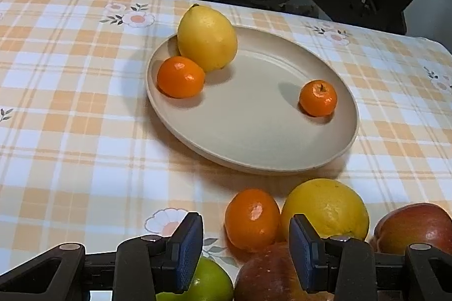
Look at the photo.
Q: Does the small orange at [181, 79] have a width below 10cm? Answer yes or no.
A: Yes.
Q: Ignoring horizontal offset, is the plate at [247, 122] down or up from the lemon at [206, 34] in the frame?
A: Down.
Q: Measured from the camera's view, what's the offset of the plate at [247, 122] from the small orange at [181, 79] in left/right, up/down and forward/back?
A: 5.5cm to the right, then 3.5cm down, then 1.9cm forward.
